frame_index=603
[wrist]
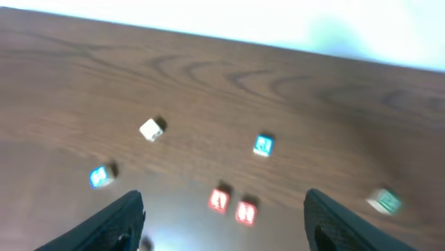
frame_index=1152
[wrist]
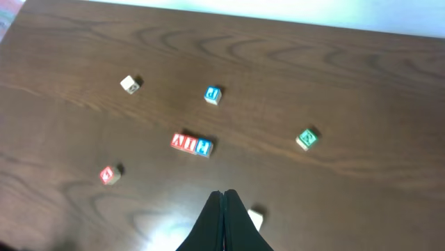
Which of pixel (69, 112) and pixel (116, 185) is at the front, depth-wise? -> pixel (116, 185)
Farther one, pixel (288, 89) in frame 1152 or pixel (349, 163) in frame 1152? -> pixel (288, 89) in frame 1152
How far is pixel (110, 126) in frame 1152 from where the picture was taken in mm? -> 595
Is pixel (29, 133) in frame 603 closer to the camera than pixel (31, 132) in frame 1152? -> yep
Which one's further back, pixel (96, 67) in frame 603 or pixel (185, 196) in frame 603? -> pixel (96, 67) in frame 603
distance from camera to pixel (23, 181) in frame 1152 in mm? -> 599
